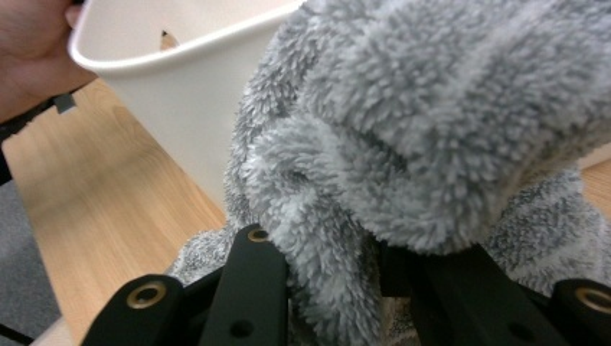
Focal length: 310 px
Q: camera to the spot at pixel x=422, y=173 distance pls
Roughly is fine. Write numbers in words.
A: Six centimetres.
Q: Length of the straight line joining the spot at pixel x=340, y=175 and the spot at pixel x=409, y=268? Roughly is fine. Write numbers in words.
A: Three centimetres.
Q: Can you tell me which is farther away, the spot at pixel x=590, y=326 or the spot at pixel x=409, y=268?
A: The spot at pixel x=409, y=268.
Q: Measure the spot at pixel x=385, y=271 to the spot at pixel x=365, y=160, straight line. Roughly is fine. Write numbers in words.
A: Three centimetres.
Q: how far away is the spot at pixel x=422, y=173 from the spot at pixel x=307, y=19
Roughly is fine. Write numbers in words.
A: Four centimetres.
